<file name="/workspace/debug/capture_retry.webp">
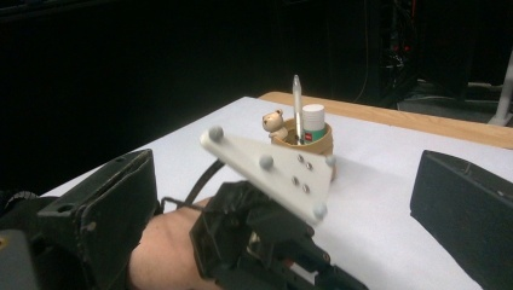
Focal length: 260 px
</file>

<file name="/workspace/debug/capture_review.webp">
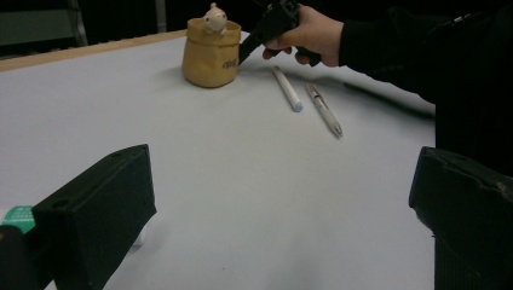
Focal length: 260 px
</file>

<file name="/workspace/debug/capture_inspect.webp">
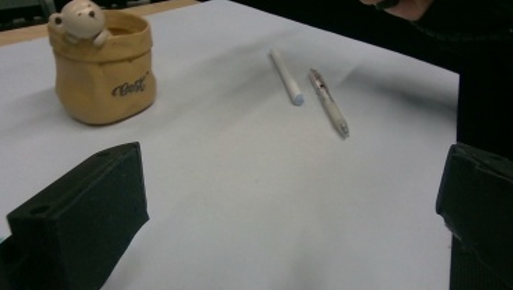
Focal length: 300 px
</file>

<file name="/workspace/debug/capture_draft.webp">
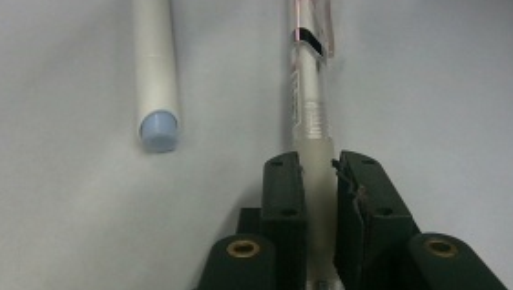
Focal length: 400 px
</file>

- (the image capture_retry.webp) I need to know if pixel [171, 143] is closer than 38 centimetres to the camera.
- No.
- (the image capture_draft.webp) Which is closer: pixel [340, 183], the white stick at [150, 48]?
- Pixel [340, 183].
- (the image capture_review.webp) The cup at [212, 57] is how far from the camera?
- 35.2 centimetres.
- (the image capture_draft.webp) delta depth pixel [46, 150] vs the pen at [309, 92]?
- 2.2 centimetres.
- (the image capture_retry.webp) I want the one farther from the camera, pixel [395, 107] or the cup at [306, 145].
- Pixel [395, 107].
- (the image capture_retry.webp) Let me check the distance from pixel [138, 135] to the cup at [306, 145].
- 95.2 centimetres.
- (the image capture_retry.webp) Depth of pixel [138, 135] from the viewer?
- 107.9 centimetres.
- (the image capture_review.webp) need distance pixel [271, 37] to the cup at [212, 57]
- 9.2 centimetres.
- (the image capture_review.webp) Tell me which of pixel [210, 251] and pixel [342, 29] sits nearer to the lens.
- Pixel [210, 251].
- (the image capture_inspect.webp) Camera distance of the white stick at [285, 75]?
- 37.6 centimetres.
